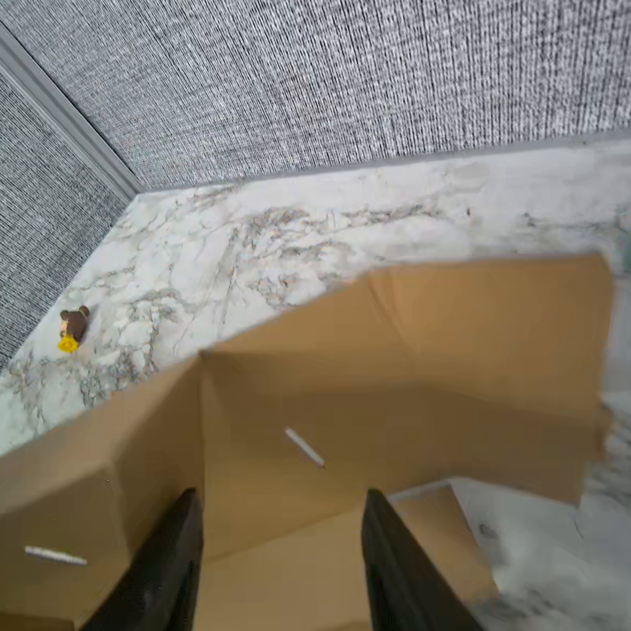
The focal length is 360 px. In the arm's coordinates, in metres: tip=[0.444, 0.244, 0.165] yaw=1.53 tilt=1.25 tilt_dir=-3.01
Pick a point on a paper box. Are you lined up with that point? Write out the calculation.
Paper box: pixel (351, 366)
Spot straight below the gripper: (407, 585)
Offset right in the picture: about 0.022 m, after correcting for the viewing angle (in raw pixels, the point is left of the landing spot)
Offset up in the picture: about 0.040 m
Picture right, in the arm's axes = (cos(yaw), sin(yaw)) = (cos(1.53), sin(1.53)) = (0.041, 0.999)
Picture up, in the arm's axes = (-sin(yaw), cos(yaw)) = (-0.999, 0.041)
Move = offset right * picture right + offset up * picture up = 0.022 * (0.041, 0.999) + 0.040 * (-0.999, 0.041) = (-0.039, 0.024) m
Target = tip + move = (0.444, 0.244) + (-0.039, 0.024) = (0.405, 0.268) m
Distance to move = sqrt((-0.039)^2 + 0.024^2) = 0.046 m
Lined up (within 0.02 m)? 0.046 >= 0.02, so no
